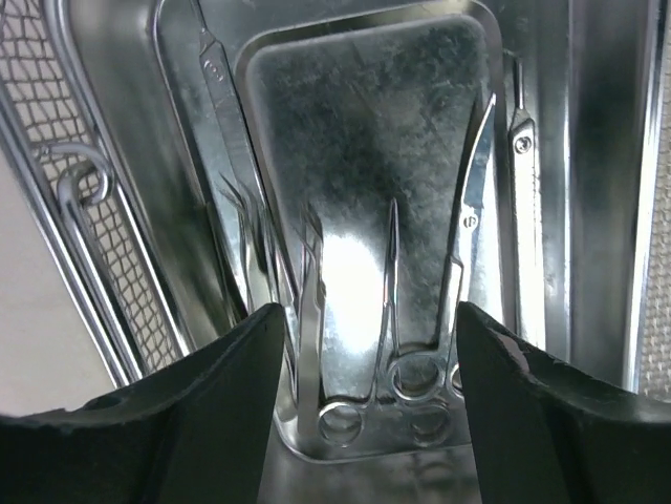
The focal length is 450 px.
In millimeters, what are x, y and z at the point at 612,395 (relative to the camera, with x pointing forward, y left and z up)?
(70, -45, -23)

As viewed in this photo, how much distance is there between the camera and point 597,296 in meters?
0.191

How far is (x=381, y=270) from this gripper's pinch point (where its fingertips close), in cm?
4.3

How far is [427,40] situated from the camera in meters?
0.156

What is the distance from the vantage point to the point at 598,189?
165 millimetres

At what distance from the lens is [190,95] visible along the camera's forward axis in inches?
6.60

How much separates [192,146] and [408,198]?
0.084m

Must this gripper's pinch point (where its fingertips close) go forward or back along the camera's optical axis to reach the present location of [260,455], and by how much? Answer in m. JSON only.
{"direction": "back", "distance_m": 0.032}

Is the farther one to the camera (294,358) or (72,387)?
(72,387)

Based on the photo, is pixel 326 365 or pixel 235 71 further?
pixel 326 365

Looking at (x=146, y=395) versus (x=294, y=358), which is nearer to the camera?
(x=146, y=395)

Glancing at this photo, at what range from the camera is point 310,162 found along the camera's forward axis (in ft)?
0.574

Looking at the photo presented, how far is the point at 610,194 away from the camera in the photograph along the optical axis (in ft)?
0.530

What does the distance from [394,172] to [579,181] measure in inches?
2.84

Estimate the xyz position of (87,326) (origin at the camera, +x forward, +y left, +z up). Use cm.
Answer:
(13.6, 7.1, -2.1)

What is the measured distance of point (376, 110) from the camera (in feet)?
0.546

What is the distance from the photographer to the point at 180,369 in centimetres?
9.2

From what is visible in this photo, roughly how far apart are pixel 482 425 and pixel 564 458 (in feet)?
0.156

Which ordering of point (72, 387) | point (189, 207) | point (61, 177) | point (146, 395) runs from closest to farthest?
point (146, 395)
point (61, 177)
point (189, 207)
point (72, 387)

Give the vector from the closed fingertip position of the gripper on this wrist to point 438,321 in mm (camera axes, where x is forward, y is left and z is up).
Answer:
(48, -35, -12)

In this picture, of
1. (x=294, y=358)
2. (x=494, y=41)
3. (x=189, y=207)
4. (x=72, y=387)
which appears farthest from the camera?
(x=72, y=387)

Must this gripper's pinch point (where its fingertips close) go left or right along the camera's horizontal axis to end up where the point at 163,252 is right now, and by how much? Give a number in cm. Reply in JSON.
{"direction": "left", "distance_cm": 6.8}

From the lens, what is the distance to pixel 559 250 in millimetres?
183

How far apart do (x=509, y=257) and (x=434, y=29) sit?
93mm

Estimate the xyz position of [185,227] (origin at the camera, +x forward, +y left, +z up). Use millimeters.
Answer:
(178, 57, 9)

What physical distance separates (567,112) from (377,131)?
71 mm

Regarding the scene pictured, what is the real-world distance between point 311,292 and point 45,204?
101 mm
